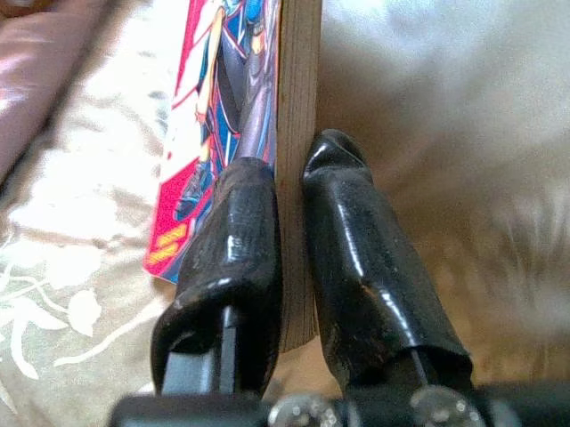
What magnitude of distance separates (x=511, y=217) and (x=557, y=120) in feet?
0.134

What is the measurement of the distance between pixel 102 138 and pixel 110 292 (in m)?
0.128

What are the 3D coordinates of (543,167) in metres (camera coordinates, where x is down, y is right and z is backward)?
(-0.017, 0.100, -0.134)

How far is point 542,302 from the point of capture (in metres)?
0.134

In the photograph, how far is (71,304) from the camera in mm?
233

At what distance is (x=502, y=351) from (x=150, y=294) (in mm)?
175

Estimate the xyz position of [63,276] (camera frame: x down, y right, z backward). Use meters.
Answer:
(0.044, -0.149, -0.245)

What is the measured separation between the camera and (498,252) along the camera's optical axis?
13.7 cm

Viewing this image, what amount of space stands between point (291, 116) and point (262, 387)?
0.187 feet

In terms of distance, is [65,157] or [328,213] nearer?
[328,213]

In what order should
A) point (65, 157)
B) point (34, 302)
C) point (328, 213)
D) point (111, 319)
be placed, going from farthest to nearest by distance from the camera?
point (65, 157)
point (34, 302)
point (111, 319)
point (328, 213)

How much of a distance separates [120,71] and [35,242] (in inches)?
6.11

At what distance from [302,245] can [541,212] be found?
0.105 m

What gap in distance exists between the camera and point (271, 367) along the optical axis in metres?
0.069

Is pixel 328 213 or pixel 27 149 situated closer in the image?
pixel 328 213

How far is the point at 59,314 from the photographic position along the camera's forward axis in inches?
9.28

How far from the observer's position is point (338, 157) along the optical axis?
8.0 centimetres

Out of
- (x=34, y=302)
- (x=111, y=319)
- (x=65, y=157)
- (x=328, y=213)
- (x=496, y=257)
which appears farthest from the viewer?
(x=65, y=157)

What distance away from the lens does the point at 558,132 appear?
0.134 meters

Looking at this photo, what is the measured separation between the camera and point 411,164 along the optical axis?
0.157m

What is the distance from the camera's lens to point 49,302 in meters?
0.243

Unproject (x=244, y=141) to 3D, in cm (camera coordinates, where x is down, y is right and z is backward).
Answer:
(-2.3, -1.2, -12.0)

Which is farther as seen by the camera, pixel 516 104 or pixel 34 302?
pixel 34 302
